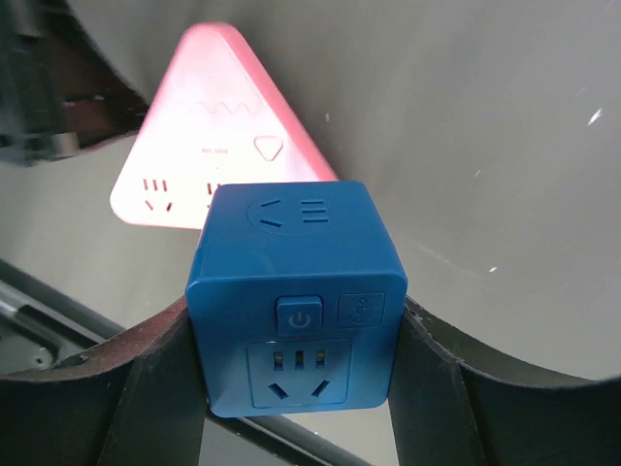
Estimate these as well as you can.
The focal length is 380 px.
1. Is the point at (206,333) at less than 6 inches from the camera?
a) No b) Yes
b)
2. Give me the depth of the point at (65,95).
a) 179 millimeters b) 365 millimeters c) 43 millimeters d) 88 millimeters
a)
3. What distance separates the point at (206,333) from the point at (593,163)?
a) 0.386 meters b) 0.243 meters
b)
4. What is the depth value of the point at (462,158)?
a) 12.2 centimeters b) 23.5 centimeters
b)
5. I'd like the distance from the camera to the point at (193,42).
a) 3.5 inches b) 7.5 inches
b)
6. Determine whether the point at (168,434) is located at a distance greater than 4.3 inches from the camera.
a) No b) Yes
a)
